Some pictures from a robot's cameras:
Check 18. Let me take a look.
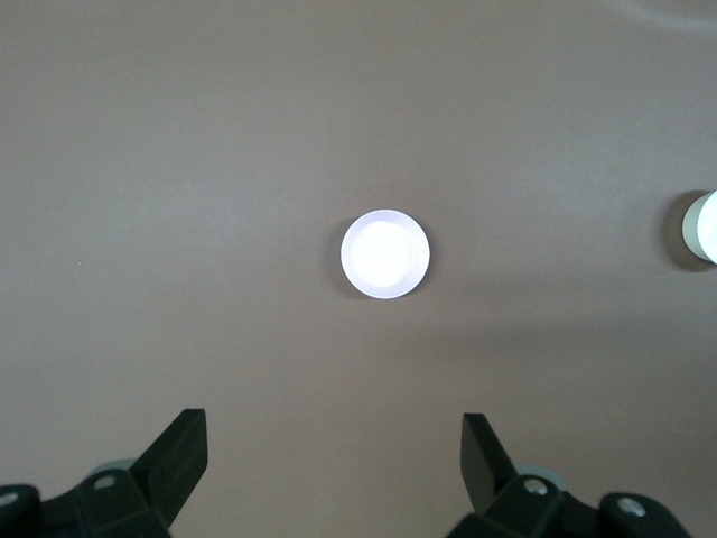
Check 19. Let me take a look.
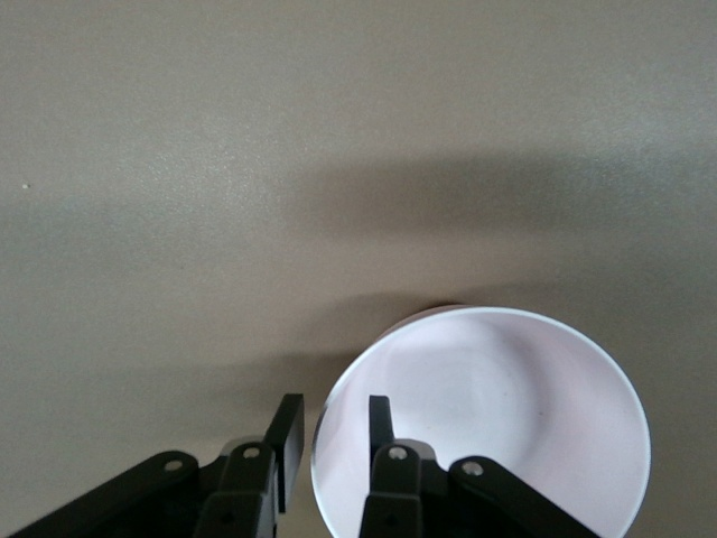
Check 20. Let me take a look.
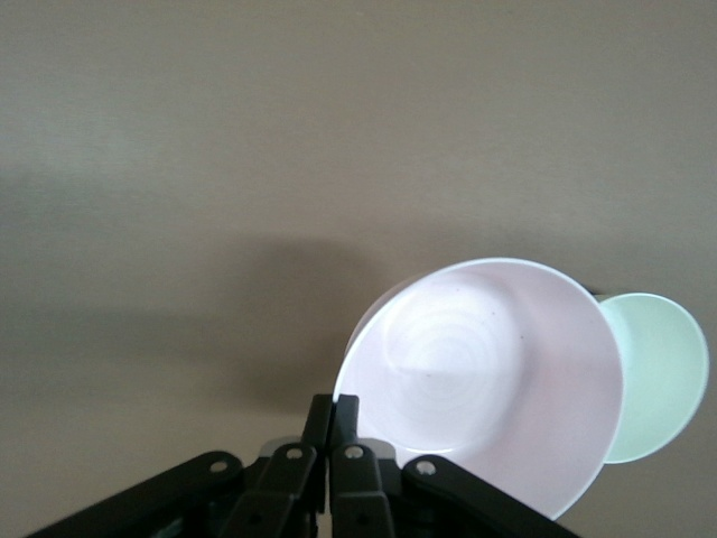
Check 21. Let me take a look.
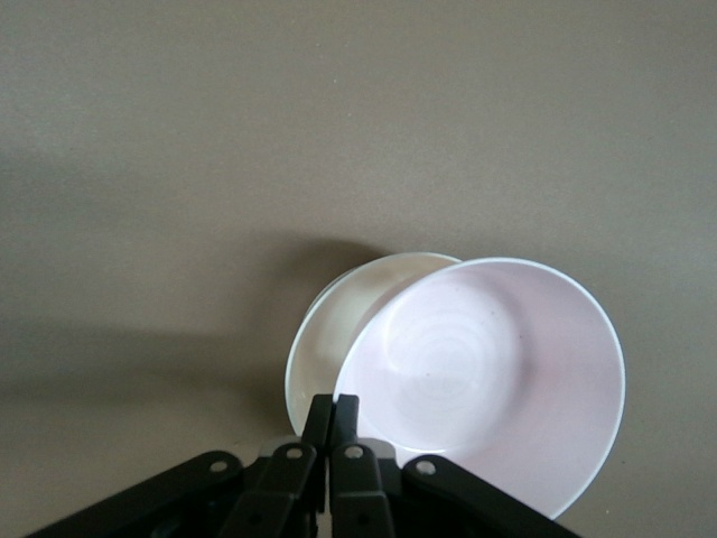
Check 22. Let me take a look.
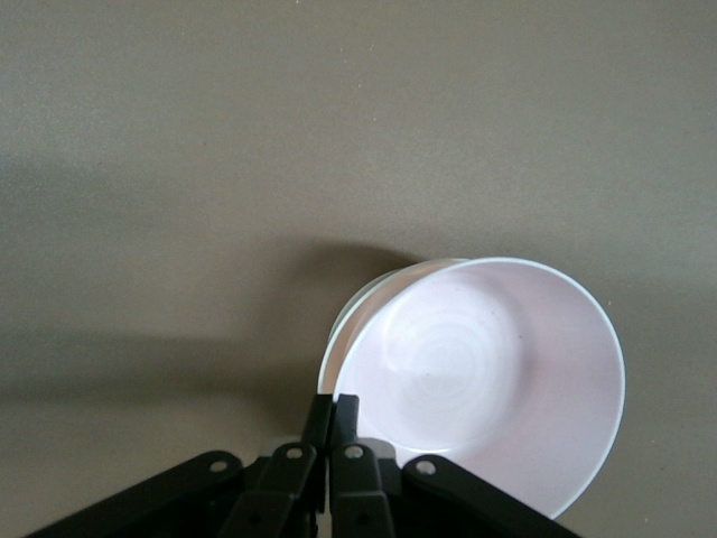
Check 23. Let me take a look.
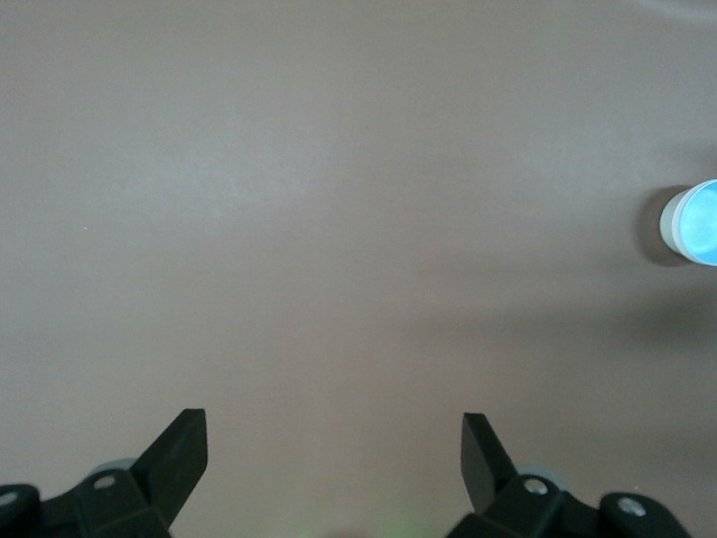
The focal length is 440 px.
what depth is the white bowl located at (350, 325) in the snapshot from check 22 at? 18.1 centimeters from the camera.
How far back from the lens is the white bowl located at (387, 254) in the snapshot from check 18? That's 62.7 centimeters.
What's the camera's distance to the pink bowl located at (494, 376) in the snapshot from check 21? Its depth is about 20.6 centimeters.
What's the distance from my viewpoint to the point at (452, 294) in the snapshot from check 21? It's roughly 19.8 centimeters from the lens.
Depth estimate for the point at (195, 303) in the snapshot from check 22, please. It's 20.9 centimeters away.
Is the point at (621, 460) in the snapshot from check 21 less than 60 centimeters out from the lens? yes
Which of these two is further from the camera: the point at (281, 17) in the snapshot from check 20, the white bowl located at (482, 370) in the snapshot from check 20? That would be the point at (281, 17) in the snapshot from check 20.
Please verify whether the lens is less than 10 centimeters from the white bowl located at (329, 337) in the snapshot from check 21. no
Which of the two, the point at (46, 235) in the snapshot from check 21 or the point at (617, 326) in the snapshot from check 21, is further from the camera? My answer is the point at (617, 326) in the snapshot from check 21.
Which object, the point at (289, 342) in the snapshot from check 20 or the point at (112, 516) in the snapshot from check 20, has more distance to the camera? The point at (289, 342) in the snapshot from check 20, I'd say.
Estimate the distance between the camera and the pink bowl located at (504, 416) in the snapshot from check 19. The camera is 19.1 centimeters from the pink bowl located at (504, 416) in the snapshot from check 19.
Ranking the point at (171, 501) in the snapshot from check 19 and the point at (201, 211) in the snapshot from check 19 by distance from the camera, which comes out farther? I'd go with the point at (201, 211) in the snapshot from check 19.
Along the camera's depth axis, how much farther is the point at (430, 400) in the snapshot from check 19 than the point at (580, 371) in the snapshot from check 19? 2.6 centimeters.
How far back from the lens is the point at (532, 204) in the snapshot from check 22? Estimated at 24.4 centimeters.
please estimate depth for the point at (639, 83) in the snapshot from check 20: Maybe 29.5 centimeters.
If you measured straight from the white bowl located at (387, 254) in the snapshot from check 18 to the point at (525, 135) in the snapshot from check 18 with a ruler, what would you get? Somewhere around 26.4 centimeters.
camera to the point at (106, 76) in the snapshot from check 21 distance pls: Maybe 18.9 centimeters.
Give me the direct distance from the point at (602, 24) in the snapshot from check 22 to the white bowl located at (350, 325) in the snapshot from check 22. Best guess: 21.8 centimeters.
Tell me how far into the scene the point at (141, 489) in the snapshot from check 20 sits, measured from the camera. Approximately 10.1 centimeters.
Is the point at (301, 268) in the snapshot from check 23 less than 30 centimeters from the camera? no
